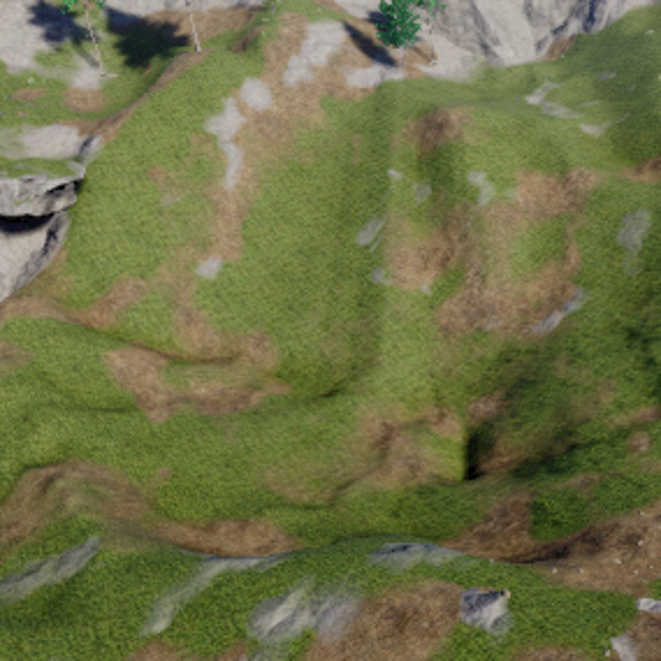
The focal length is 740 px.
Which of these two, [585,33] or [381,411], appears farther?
[585,33]

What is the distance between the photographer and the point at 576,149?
184 ft

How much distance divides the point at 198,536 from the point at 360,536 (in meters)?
7.04

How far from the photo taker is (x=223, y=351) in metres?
49.8

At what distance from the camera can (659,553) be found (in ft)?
91.1

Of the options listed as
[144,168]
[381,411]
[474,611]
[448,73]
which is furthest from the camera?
[448,73]

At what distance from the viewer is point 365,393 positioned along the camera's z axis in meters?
45.1

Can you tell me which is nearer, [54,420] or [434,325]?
[54,420]

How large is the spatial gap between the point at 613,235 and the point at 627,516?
24.1 m

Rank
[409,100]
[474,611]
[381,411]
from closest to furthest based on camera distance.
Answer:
[474,611]
[381,411]
[409,100]

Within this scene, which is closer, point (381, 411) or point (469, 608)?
point (469, 608)

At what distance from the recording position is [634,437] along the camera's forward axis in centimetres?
3514

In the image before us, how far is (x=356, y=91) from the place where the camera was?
64565mm

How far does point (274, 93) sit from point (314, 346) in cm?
2582

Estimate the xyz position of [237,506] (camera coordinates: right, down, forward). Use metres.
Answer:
(-3.99, 7.91, 37.01)

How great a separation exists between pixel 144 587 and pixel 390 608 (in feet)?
30.0

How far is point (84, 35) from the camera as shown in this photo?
7214cm

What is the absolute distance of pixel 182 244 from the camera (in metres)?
54.2

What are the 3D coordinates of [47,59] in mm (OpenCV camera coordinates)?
(-25289, -24923, 69533)

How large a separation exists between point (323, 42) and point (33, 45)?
1037 inches

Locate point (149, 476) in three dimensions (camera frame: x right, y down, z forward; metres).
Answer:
(-8.29, 6.68, 38.67)

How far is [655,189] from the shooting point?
50493 millimetres

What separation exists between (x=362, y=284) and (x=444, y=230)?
736 centimetres
